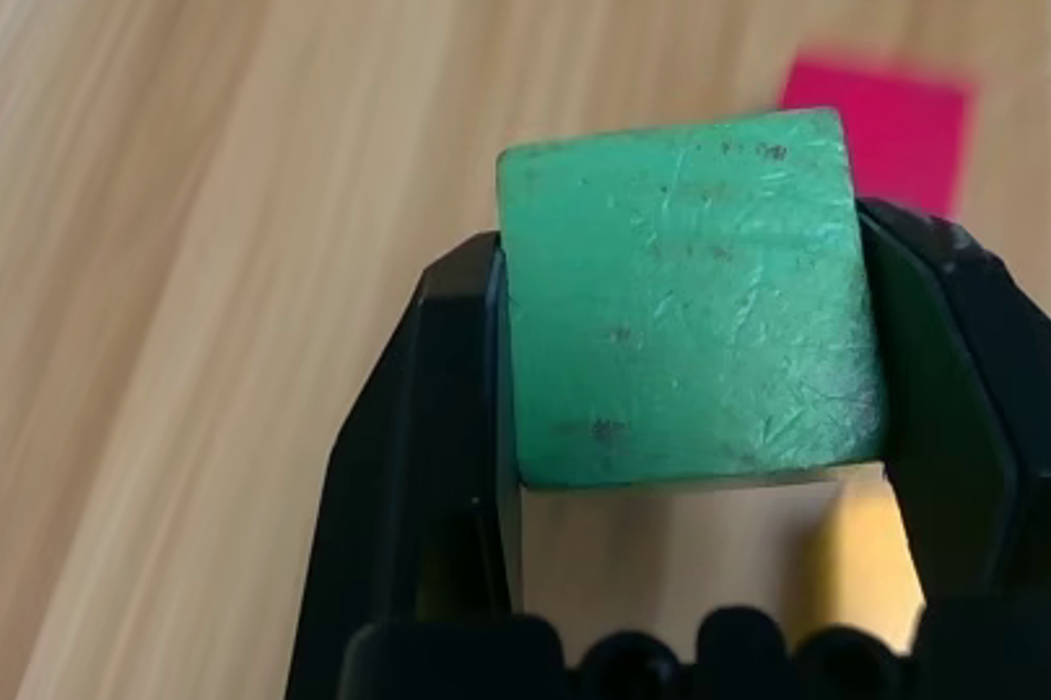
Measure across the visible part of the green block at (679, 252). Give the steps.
Actual size ≈ 4.1 cm
Opposite edges: (664, 127), (707, 480)
Size in the image = √((707 − 664)² + (480 − 127)²) = 356 px
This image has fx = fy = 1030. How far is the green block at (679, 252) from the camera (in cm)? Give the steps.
Distance = focal length × actual size ÷ size in the image = 1030 × 4.1 ÷ 356 = 11.9 cm
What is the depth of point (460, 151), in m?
0.27
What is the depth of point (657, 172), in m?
0.12
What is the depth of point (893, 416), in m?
0.11
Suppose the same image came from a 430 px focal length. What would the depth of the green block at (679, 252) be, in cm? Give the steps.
Distance = focal length × actual size ÷ size in the image = 430 × 4.1 ÷ 356 = 5.0 cm
